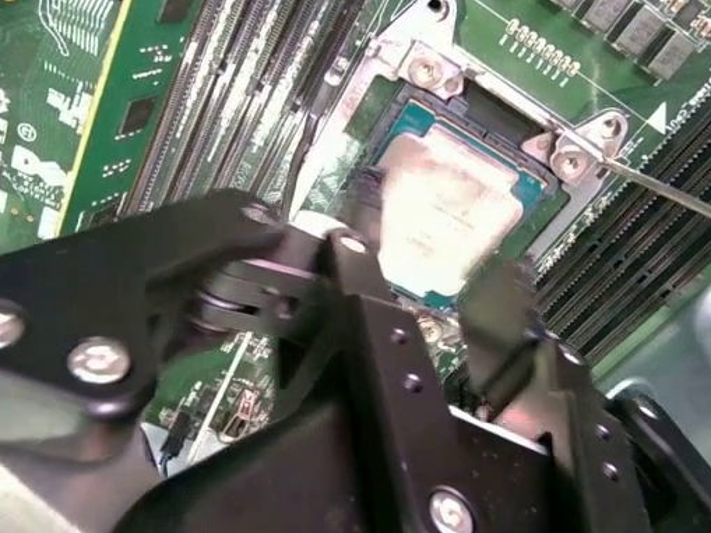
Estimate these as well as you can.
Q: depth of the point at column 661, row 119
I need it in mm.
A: 144 millimetres
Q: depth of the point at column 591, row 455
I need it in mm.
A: 82 millimetres
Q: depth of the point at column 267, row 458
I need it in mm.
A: 65 millimetres
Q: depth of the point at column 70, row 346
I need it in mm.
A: 65 millimetres
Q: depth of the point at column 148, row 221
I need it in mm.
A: 91 millimetres
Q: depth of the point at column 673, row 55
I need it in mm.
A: 130 millimetres
